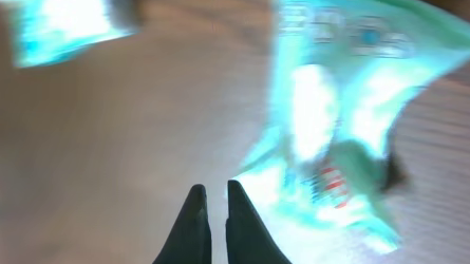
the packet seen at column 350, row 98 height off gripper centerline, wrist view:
1.0 cm up.
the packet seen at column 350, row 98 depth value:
13.6 cm.
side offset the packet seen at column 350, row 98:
5.6 cm to the right.
